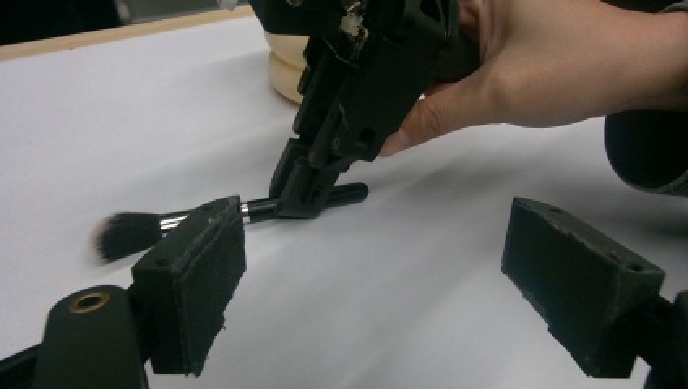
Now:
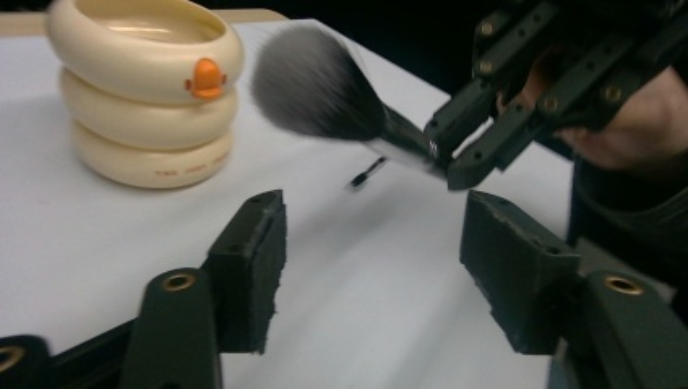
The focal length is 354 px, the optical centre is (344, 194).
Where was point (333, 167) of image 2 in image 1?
hidden
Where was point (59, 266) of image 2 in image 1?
[269, 153]
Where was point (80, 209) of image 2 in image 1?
[276, 121]
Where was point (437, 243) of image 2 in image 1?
[585, 158]
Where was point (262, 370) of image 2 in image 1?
[421, 230]
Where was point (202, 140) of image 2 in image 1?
hidden
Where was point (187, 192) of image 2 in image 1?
hidden
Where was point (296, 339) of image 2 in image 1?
[447, 214]
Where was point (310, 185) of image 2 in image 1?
hidden
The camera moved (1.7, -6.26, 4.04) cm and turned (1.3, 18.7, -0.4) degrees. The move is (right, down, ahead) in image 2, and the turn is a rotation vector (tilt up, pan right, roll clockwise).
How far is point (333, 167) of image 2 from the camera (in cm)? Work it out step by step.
In image 1: hidden, so can't triangulate
Estimated depth ≈ 32.0 cm
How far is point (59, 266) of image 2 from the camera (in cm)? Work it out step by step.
In image 1: (269, 153)
Lens distortion: small
With the camera's turn undone = (269, 153) rotated by (-1.3, -18.7, 0.4) degrees = (135, 155)
Parallax in y = 155 − 266 = -111 px
Pixels from centre = 155 − 194 = -39 px
Depth = (focal length × move down − pixels from centre × move ahead) / parallax = (354 × (-6.26) − (-39) × 4.04) / (-111) = (-2216.04 − (-157.56)) / (-111) = -2058.48 / (-111) = 18.5 cm
